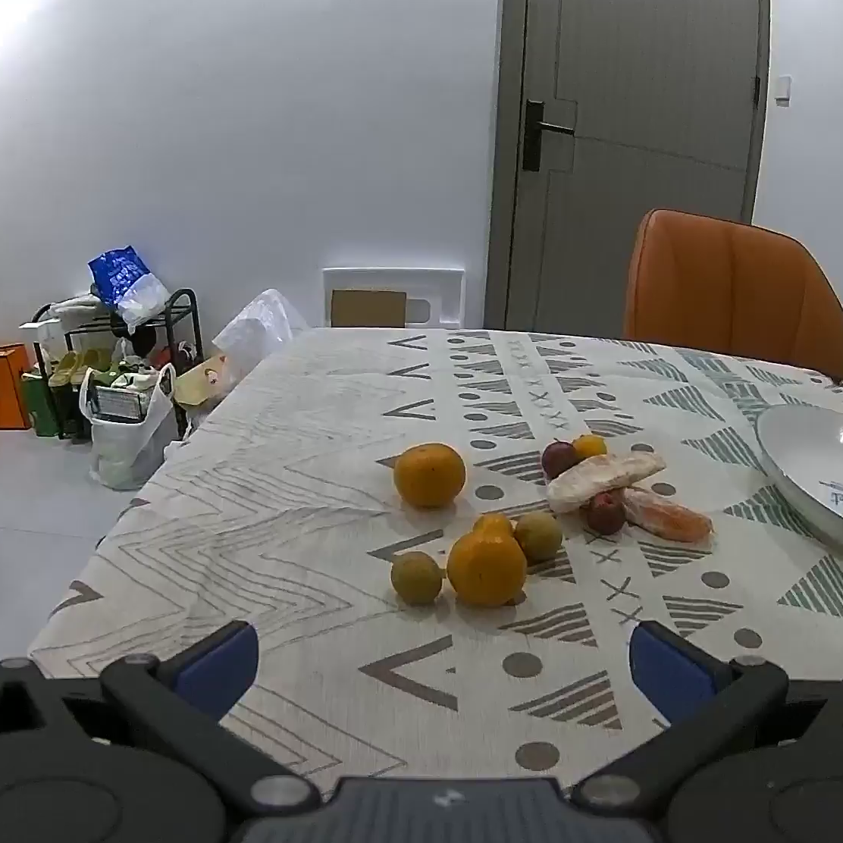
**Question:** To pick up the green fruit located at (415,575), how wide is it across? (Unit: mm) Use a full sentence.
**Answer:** The width of the green fruit located at (415,575) is 26 mm.

